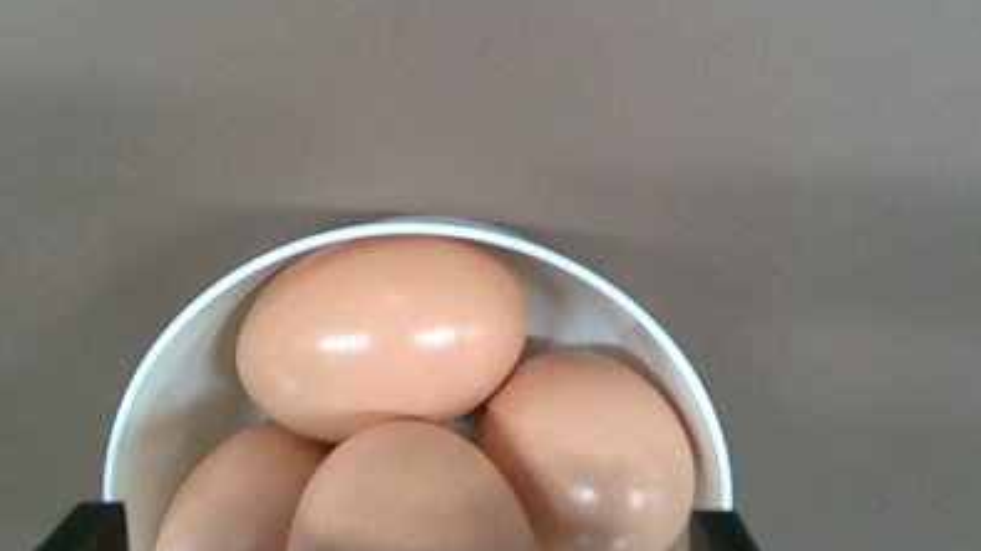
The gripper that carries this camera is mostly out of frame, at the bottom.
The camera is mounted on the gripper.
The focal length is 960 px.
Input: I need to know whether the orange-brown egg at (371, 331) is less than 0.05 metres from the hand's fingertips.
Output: Yes
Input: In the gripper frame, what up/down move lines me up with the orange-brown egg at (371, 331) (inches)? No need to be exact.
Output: 1 up
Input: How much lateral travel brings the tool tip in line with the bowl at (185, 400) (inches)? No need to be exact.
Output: 2 to the left
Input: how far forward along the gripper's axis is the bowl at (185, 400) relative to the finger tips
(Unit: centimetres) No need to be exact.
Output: 4
